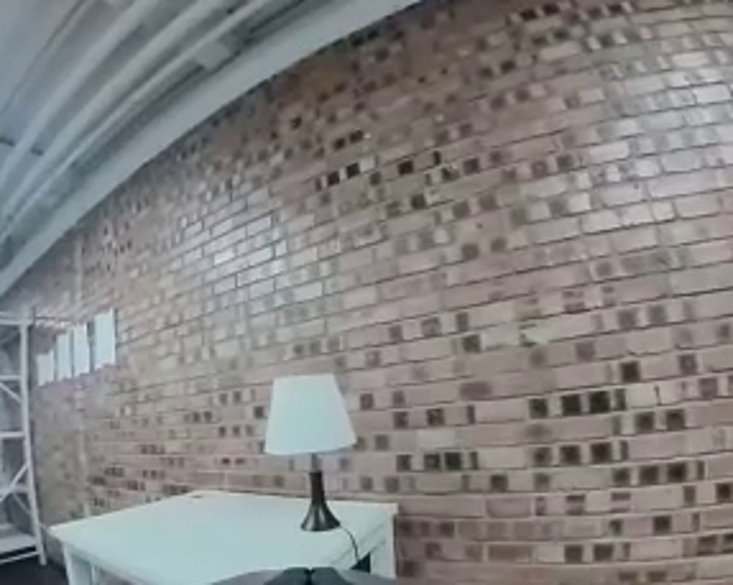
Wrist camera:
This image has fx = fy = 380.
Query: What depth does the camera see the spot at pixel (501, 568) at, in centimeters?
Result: The spot at pixel (501, 568) sits about 81.0 cm away.
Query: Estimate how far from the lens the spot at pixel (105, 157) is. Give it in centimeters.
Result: I'd estimate 207.1 cm.
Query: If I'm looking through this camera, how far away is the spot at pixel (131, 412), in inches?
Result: The depth is 59.9 in.
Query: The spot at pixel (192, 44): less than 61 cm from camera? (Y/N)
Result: N
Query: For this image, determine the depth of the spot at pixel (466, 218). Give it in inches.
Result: Roughly 42.1 in.
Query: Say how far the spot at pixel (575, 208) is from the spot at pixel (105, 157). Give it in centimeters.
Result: It's about 246.6 cm.
